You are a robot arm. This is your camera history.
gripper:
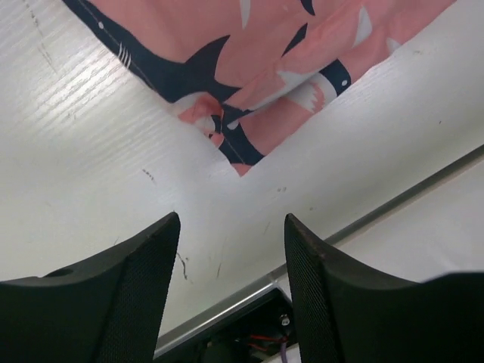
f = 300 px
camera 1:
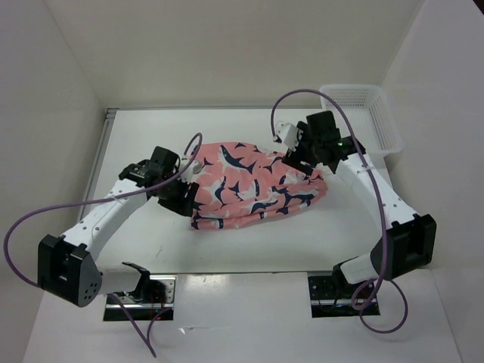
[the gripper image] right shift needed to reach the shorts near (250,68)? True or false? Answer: true
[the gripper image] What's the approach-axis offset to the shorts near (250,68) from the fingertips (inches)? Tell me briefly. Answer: The approach depth from the fingertips to the shorts near (250,68) is about 4.6 in.
